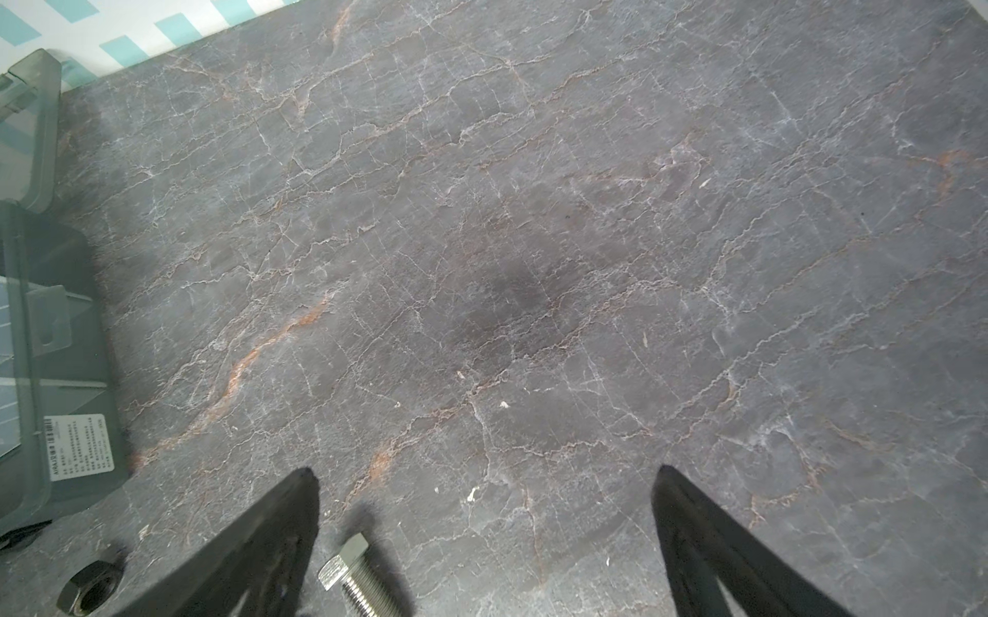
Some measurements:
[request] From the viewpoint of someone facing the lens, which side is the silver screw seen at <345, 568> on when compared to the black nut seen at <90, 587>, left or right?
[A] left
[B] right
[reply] A
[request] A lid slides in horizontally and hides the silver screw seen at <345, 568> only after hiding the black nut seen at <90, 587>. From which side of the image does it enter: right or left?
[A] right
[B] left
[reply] B
